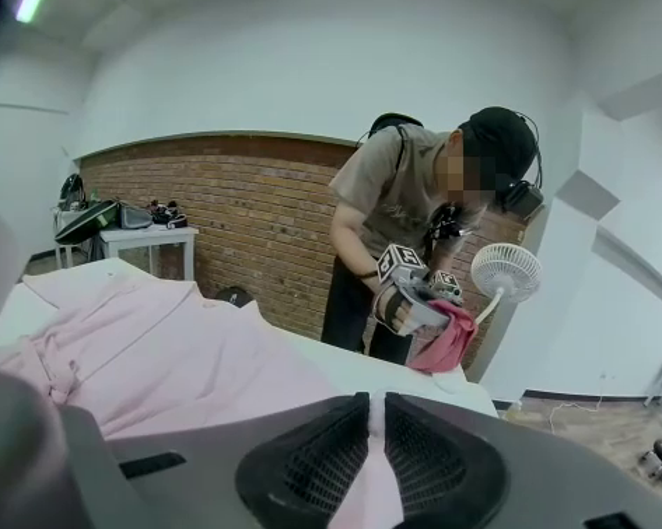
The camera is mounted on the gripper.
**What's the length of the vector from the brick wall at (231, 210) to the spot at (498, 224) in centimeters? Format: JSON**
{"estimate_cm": 176}

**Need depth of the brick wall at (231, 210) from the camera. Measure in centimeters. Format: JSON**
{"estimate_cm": 148}

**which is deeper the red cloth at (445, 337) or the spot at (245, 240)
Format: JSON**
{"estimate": "spot at (245, 240)"}

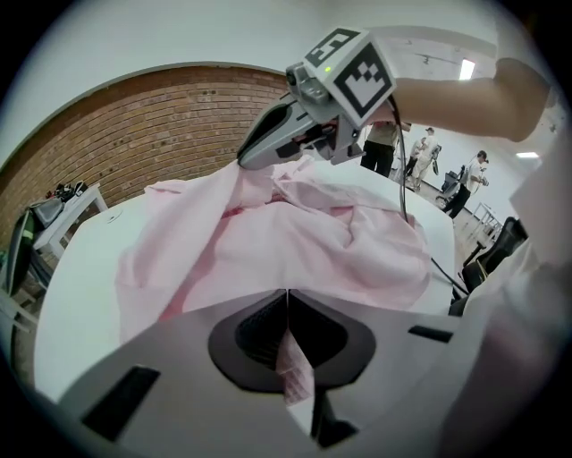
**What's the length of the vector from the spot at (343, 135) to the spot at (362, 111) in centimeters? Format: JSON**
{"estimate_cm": 3}

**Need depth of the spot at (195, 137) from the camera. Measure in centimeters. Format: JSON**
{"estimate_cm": 88}

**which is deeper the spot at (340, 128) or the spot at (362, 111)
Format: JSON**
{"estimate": "spot at (340, 128)"}

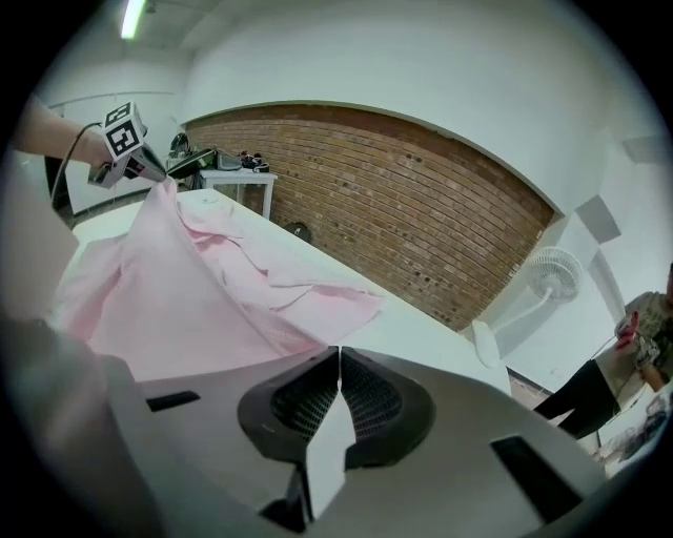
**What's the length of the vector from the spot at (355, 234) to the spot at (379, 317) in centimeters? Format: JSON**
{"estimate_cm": 112}

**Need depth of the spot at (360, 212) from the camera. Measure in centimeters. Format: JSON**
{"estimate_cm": 121}

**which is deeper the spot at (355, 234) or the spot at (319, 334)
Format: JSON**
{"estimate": "spot at (355, 234)"}

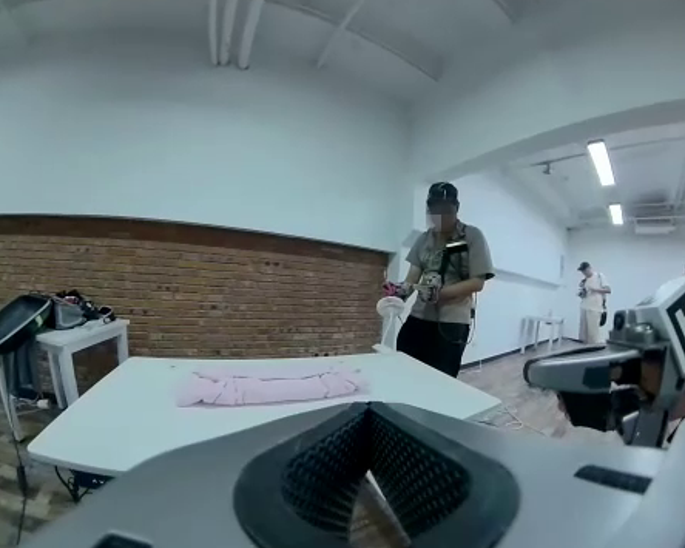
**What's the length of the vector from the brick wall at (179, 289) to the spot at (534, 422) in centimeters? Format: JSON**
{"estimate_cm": 302}

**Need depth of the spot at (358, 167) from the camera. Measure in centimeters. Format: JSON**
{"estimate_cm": 197}

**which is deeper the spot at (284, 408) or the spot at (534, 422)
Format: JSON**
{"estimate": "spot at (534, 422)"}

